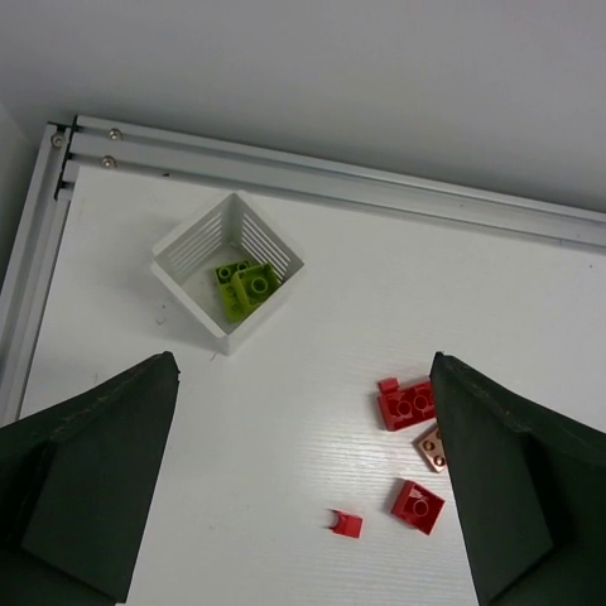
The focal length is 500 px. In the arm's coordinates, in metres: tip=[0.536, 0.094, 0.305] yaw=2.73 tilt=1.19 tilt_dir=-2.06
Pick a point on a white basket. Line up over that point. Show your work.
White basket: at (227, 230)
Where the gripper would land: (252, 428)
Error right in the image ≈ -0.029 m
Error up in the image ≈ 0.158 m
Image right, in the arm's axes = (cos(yaw), sin(yaw)) = (cos(2.73), sin(2.73)) = (-0.916, 0.400)
Image up, in the arm's axes = (-sin(yaw), cos(yaw)) = (-0.400, -0.916)
Move = error right × image right + error up × image up = -0.029 × (-0.916, 0.400) + 0.158 × (-0.400, -0.916) = (-0.037, -0.156) m
Target = tip + move = (0.536, 0.094) + (-0.037, -0.156) = (0.499, -0.062) m
Distance to move = √((-0.037)² + (-0.156)²) = 0.160 m
Lined up before moving (within 0.02 m)? 0.160 ≥ 0.02, so no
